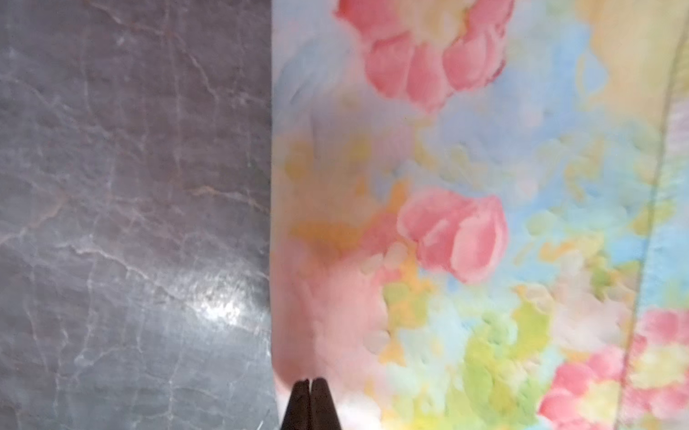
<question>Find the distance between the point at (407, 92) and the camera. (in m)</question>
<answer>0.091 metres</answer>
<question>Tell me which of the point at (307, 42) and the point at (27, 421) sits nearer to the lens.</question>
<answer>The point at (307, 42)</answer>
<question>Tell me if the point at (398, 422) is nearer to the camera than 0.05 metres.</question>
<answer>Nope</answer>
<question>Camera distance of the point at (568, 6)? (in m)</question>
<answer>0.089 metres</answer>
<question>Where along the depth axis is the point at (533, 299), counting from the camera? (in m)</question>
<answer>0.109 metres</answer>
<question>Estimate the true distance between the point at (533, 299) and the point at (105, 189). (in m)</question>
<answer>0.146 metres</answer>
